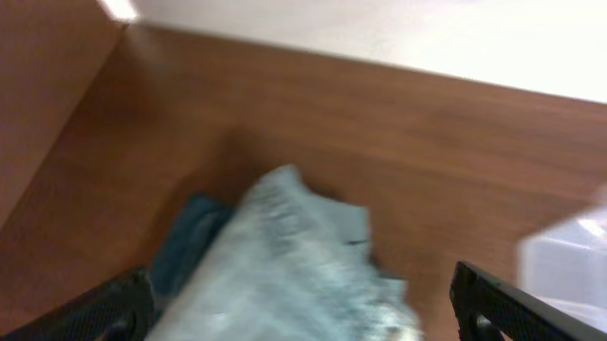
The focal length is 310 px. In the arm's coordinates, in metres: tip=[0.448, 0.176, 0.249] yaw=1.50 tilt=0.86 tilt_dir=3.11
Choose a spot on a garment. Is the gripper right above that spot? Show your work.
Garment: at (285, 284)
Spot straight below the gripper: (311, 295)
Offset right in the image ≈ -0.022 m
Offset up in the image ≈ 0.007 m
Image right, in the arm's axes = (cos(yaw), sin(yaw)) = (cos(1.50), sin(1.50)) = (0.071, 0.997)
Image up, in the arm's axes = (-sin(yaw), cos(yaw)) = (-0.997, 0.071)
Move = offset right · image right + offset up · image up = -0.022 · (0.071, 0.997) + 0.007 · (-0.997, 0.071) = (-0.009, -0.021) m
Goal = tip + move = (0.448, 0.176) + (-0.009, -0.021) = (0.439, 0.155) m
Length of the move = √((-0.009)² + (-0.021)²) = 0.023 m
Lined up (within 0.02 m)? 0.023 ≥ 0.02, so no
